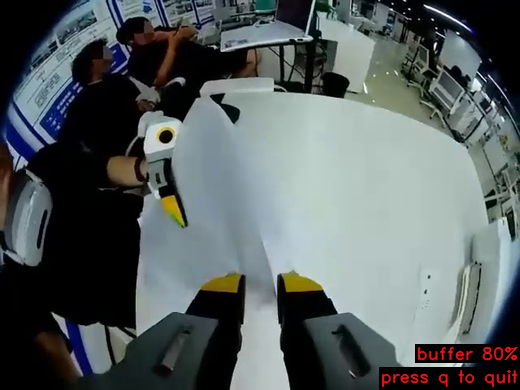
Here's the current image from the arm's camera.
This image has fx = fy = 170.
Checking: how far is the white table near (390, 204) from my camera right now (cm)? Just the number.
26.3
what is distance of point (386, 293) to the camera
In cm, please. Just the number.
20.2
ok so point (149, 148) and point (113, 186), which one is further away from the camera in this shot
point (113, 186)
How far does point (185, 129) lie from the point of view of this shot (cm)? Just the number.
21.8
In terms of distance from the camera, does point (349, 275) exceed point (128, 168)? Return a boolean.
False
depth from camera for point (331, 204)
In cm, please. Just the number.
27.7
